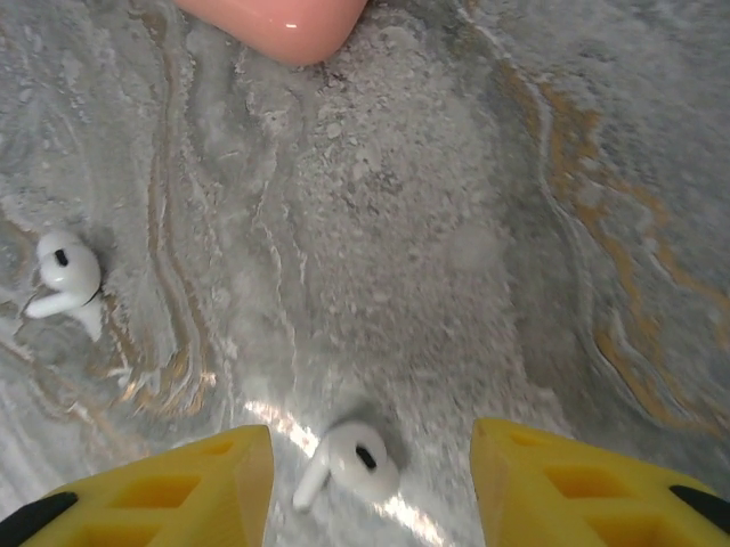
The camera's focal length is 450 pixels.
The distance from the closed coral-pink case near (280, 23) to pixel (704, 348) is 11.8 cm.
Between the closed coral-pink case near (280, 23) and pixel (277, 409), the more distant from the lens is pixel (277, 409).
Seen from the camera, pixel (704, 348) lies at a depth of 9.6 cm.
